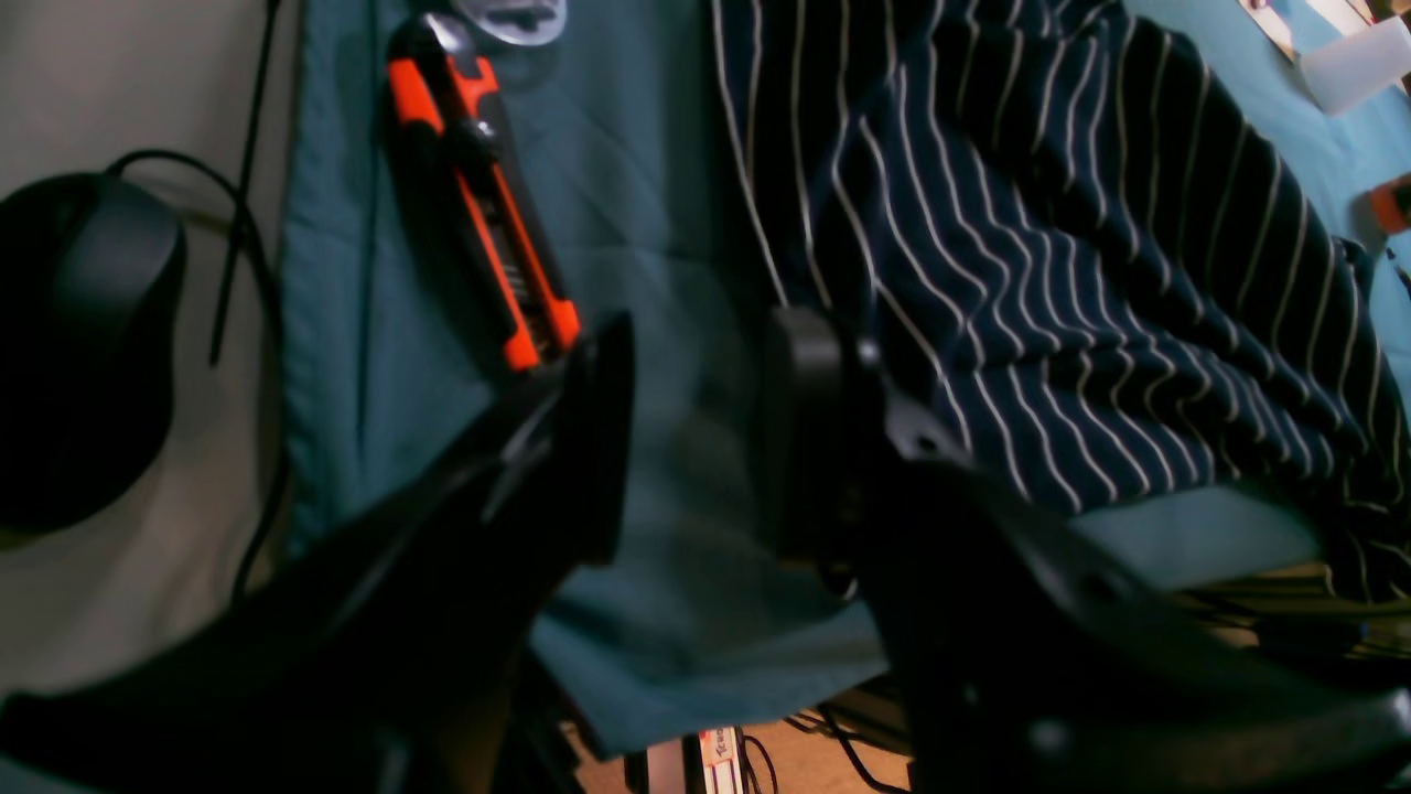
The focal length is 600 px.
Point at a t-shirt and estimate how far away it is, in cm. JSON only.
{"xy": [1101, 275], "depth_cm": 38.1}
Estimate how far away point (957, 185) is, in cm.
35.1
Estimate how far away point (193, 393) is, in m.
0.19
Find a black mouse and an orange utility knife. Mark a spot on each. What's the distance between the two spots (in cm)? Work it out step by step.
Black mouse: at (78, 341), depth ≈ 16.2 cm
Orange utility knife: at (475, 189), depth ≈ 23.1 cm
Difference across the image ≈ 10.6 cm
Depth difference = 23.1 − 16.2 = 6.9 cm
Distance = √(difference across the image² + depth difference²) = √(10.6² + 6.9²) = 12.6 cm
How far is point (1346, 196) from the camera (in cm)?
56.1
